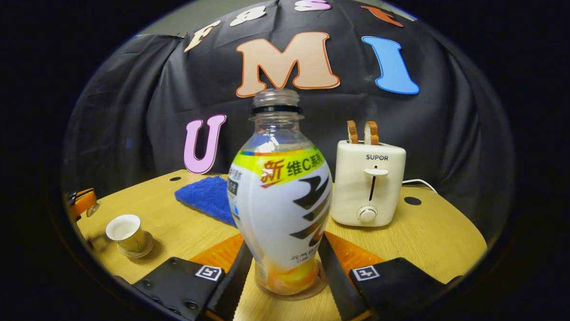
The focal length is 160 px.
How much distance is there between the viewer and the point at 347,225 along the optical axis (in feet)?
0.83

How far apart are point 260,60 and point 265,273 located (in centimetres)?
68.4

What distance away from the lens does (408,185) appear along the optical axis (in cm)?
39.9

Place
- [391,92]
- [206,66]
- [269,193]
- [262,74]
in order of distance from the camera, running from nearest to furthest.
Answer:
[269,193], [391,92], [262,74], [206,66]

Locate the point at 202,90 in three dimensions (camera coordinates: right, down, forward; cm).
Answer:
(-42.3, -40.8, 61.7)

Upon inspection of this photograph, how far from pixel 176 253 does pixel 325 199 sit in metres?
0.26

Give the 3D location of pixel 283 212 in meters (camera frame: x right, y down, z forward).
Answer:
(-0.001, 0.026, 0.065)

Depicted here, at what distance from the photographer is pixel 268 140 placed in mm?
75

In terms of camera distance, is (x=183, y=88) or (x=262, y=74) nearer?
(x=262, y=74)

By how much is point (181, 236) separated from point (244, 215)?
0.26 metres

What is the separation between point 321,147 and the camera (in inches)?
19.36

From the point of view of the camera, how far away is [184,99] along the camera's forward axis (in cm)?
67.4

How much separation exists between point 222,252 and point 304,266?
0.06 meters

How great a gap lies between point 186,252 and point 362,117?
57.4 cm

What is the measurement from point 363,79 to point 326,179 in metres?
0.48

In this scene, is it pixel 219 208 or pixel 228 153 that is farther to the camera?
pixel 228 153

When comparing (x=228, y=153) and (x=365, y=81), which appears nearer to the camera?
(x=365, y=81)

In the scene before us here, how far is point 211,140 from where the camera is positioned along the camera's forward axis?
634mm

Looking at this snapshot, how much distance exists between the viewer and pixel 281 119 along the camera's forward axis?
8.0cm

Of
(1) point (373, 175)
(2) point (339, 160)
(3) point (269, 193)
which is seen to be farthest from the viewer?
(2) point (339, 160)

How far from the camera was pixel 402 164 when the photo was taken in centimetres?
18.8

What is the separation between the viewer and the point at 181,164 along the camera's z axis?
751 mm

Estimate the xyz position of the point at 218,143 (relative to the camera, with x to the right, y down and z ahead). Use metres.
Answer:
(-0.304, -0.091, 0.642)
